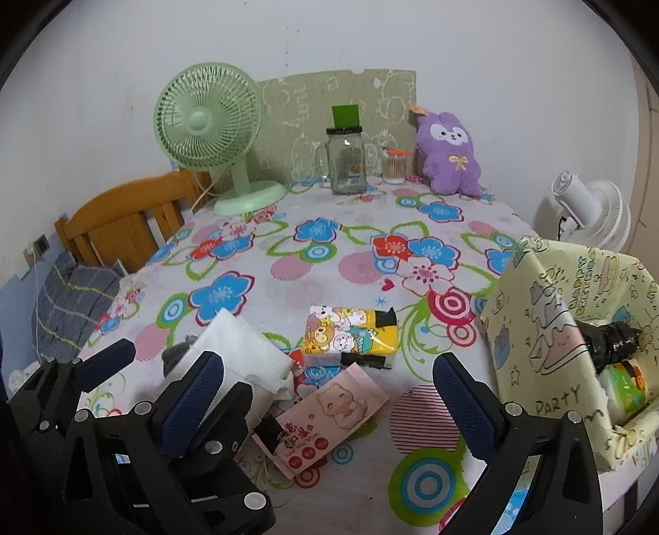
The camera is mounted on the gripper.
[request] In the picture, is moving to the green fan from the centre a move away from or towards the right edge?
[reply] away from
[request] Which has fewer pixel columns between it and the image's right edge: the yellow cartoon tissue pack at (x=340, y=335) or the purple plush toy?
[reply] the purple plush toy
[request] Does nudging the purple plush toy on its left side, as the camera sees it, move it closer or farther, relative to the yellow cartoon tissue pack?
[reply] farther
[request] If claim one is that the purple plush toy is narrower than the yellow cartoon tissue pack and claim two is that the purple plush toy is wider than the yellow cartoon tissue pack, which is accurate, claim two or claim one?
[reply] claim two
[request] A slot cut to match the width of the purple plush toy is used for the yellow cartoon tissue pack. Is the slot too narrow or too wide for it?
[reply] too wide
